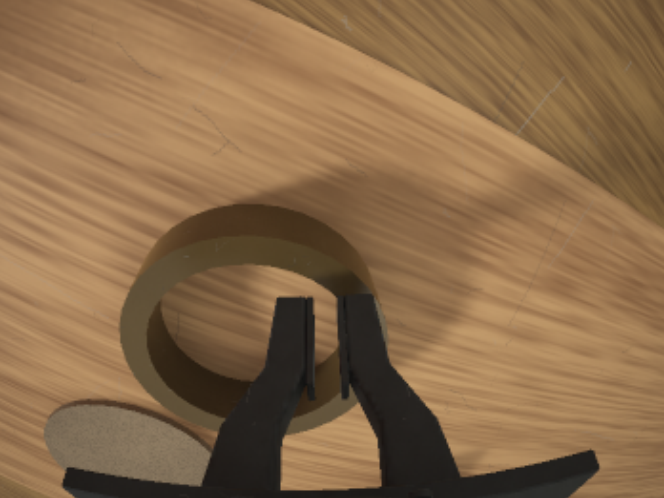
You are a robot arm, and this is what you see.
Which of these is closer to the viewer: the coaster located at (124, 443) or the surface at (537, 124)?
The surface at (537, 124)
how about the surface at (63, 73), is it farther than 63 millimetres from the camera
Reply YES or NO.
YES
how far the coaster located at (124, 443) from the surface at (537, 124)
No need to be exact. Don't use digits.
Two hundred forty-two millimetres
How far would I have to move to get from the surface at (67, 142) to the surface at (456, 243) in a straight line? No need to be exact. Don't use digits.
One hundred forty-eight millimetres
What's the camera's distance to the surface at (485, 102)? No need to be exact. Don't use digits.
One hundred forty-nine millimetres
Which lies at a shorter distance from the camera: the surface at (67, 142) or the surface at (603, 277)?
The surface at (67, 142)
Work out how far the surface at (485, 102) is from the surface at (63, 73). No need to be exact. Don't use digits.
One hundred forty-six millimetres
